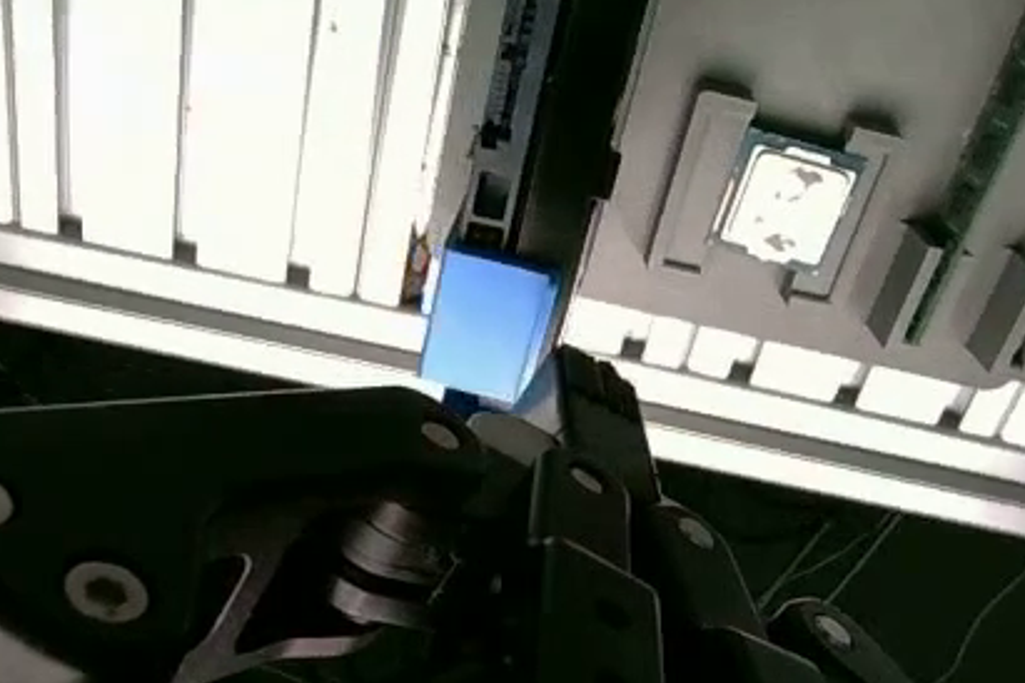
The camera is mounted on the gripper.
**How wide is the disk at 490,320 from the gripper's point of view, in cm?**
Close to 2.2 cm.

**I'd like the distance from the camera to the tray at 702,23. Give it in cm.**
Close to 28.4 cm.

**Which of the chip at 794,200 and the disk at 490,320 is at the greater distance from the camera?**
I'd go with the chip.

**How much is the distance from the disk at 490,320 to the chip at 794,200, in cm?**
It's about 16.4 cm.

